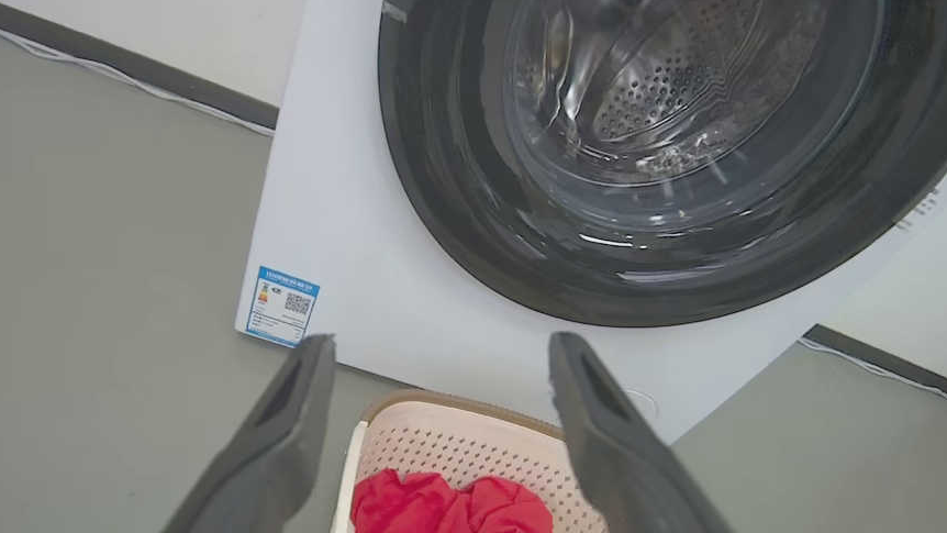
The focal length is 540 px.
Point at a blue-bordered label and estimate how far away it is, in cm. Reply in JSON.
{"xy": [282, 299], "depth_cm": 69.9}
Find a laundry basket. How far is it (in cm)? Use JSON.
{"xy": [424, 431], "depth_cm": 61.1}
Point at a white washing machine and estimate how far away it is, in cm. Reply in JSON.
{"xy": [649, 96], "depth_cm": 51.3}
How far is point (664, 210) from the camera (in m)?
0.570
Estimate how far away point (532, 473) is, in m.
0.621
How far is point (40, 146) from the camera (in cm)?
80.7
